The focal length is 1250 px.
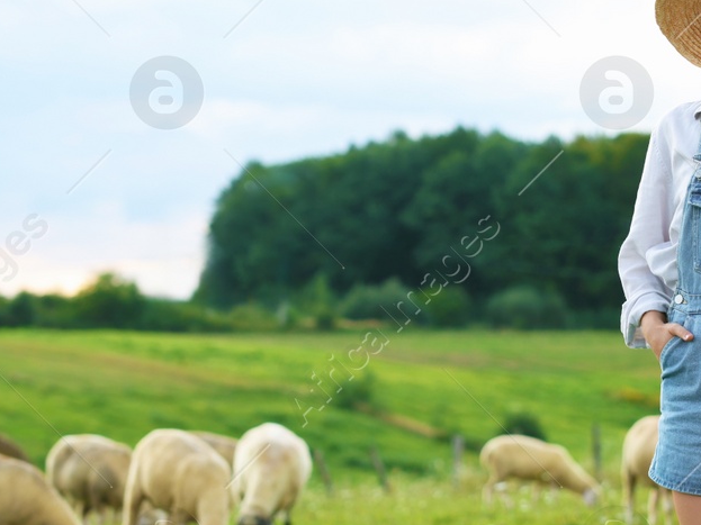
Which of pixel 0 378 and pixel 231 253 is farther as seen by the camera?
pixel 231 253

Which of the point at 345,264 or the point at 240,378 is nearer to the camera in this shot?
the point at 240,378

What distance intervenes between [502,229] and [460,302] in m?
5.11

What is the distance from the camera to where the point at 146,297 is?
212 ft

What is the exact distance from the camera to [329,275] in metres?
67.4

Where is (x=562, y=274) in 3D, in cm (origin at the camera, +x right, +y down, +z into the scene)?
(948, 57, 5568)

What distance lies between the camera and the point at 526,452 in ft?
73.2

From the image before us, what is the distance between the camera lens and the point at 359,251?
66115mm

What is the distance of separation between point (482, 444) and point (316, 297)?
25460 millimetres

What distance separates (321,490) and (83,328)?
1395 inches

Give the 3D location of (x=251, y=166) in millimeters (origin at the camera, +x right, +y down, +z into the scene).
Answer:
(-6063, -5852, 77659)

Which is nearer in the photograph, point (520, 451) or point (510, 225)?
point (520, 451)

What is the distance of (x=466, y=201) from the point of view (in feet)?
210

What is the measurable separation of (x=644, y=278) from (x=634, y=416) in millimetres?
41341

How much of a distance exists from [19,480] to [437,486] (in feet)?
55.4

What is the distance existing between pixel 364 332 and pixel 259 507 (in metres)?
44.7

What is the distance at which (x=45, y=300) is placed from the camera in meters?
63.3

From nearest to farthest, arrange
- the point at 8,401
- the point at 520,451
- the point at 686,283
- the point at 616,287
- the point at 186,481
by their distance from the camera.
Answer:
the point at 686,283
the point at 186,481
the point at 520,451
the point at 8,401
the point at 616,287

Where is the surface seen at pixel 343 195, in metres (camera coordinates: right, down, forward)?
(-0.33, -3.58, 67.16)

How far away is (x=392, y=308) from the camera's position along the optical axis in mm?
58428

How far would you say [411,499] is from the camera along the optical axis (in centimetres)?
2125

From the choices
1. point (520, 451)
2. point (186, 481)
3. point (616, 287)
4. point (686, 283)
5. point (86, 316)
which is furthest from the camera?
point (86, 316)

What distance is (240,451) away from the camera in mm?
15917
